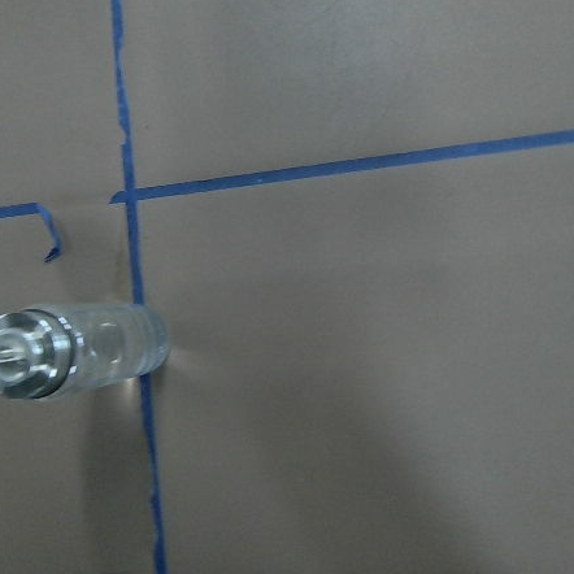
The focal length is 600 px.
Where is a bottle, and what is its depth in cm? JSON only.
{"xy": [42, 352], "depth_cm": 34.0}
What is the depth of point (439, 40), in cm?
47.6
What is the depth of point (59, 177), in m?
0.53
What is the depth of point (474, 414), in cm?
45.4
